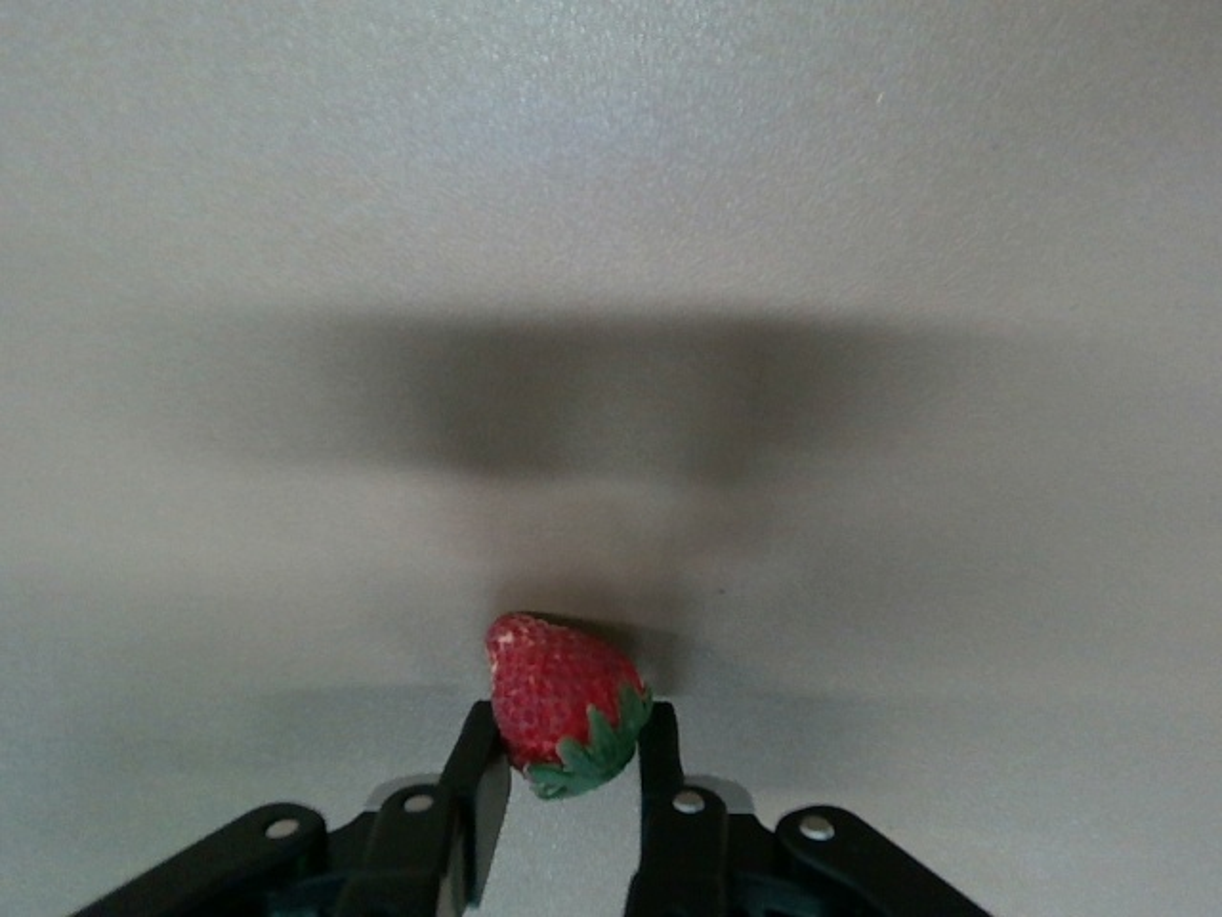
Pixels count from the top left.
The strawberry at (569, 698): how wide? Around 2.8 centimetres
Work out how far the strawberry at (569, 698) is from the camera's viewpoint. Around 13.7 centimetres
